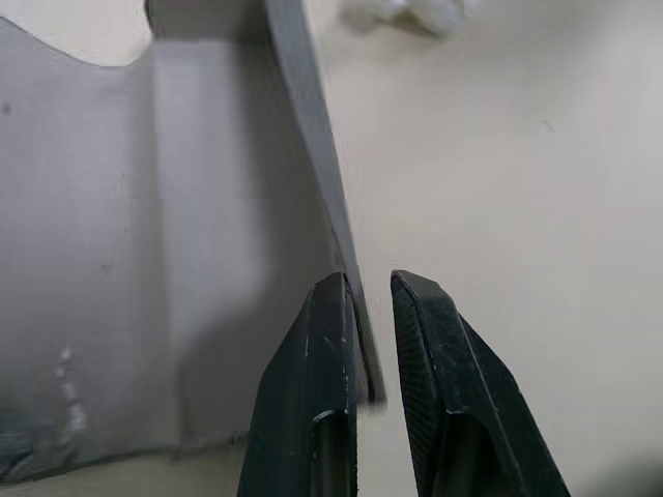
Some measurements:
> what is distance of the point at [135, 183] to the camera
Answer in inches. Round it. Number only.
6
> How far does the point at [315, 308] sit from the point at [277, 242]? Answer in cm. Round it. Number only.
6
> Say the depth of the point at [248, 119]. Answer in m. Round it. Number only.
0.15
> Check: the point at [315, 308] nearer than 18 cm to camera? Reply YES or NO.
YES
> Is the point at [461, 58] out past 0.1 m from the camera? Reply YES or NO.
YES
